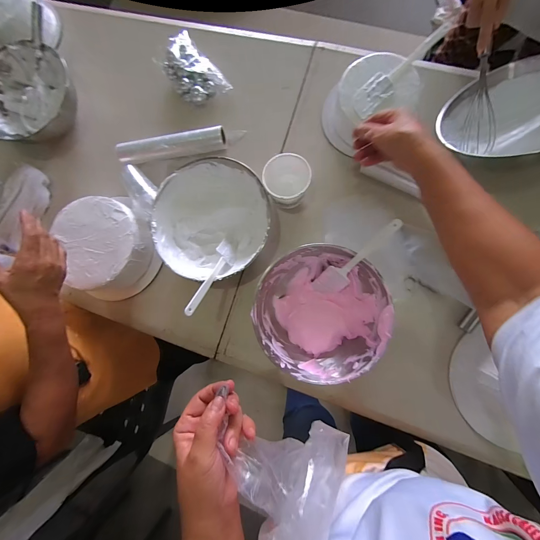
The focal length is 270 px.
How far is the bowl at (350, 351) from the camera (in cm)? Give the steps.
Edges: (252, 306), (391, 306)
True span ~ 26.8 cm
Span in the image = 391 - 252 = 139 px
Depth = focal length * true span / span in the image = 270 * 26.8 / 139 = 52.1 cm
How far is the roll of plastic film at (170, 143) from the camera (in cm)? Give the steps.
Edges: (117, 156), (225, 137)
True span ~ 24.5 cm
Span in the image = sqrt((225 - 117)**2 + (156 - 137)**2) = 110 px
Depth = focal length * true span / span in the image = 270 * 24.5 / 110 = 60.1 cm
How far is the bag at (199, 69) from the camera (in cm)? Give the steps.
Edges: (169, 38), (214, 96)
True span ~ 16.7 cm
Span in the image = sqrt((214 - 169)**2 + (96 - 38)**2) = 73 px
Depth = focal length * true span / span in the image = 270 * 16.7 / 73 = 61.8 cm
